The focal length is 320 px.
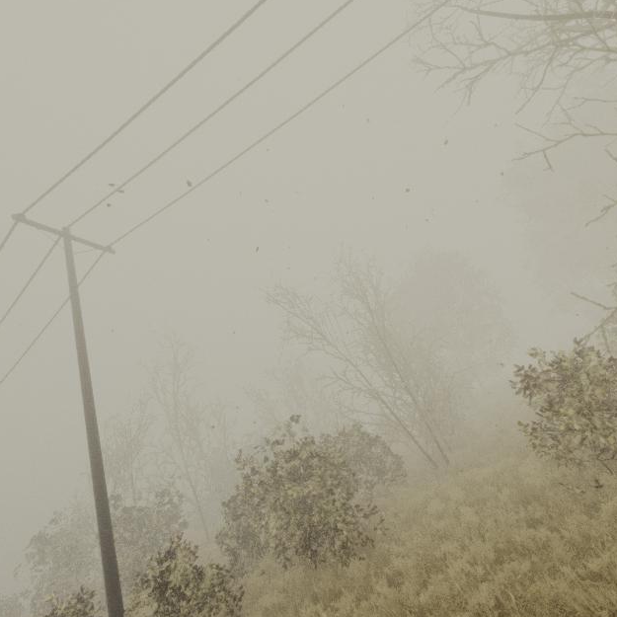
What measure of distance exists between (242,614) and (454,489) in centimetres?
656

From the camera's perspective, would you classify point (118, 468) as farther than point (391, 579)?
Yes

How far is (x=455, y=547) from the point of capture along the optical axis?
6609mm

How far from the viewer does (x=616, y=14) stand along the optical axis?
16.1 feet

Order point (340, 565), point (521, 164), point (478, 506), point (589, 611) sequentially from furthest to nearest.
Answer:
point (521, 164)
point (478, 506)
point (340, 565)
point (589, 611)

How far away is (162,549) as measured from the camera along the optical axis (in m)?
13.3

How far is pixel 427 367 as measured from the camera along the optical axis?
13020 mm

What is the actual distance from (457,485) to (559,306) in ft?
106

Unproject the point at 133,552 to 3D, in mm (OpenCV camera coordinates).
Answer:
(-7754, 10824, 13899)

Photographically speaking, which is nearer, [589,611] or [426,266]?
[589,611]

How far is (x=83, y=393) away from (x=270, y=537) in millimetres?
6373

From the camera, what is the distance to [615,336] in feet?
38.7

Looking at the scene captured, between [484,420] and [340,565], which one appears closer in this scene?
[340,565]

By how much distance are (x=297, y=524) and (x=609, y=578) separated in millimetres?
7101

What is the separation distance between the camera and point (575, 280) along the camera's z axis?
34.2m

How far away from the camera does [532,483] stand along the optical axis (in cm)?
707

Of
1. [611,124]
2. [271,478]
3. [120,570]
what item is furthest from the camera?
[611,124]

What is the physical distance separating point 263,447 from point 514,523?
6565 mm

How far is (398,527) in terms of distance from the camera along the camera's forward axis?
8.79 m

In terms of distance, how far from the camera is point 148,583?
7.22m

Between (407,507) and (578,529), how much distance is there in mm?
5199

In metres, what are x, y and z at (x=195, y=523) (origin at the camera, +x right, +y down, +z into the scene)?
(-9.52, 18.20, 26.54)

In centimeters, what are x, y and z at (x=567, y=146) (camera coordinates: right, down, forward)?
(2040, -1276, 2515)
